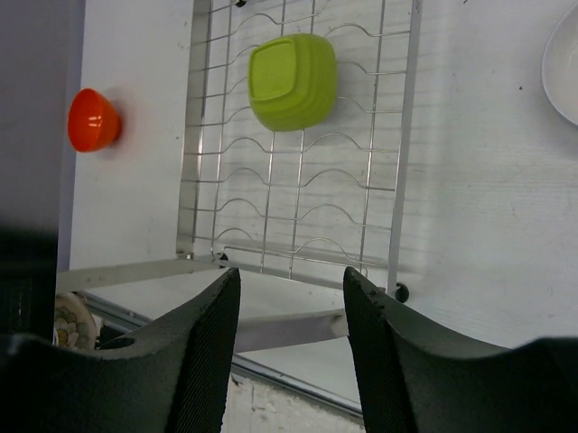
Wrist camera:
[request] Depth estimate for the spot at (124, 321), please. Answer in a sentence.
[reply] The spot at (124, 321) appears at a camera distance of 25.3 inches.
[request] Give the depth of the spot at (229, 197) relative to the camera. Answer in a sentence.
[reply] The range from the camera to the spot at (229, 197) is 20.1 inches.
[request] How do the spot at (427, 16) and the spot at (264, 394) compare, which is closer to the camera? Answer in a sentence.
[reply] Of the spot at (427, 16) and the spot at (264, 394), the shallower in depth is the spot at (427, 16).
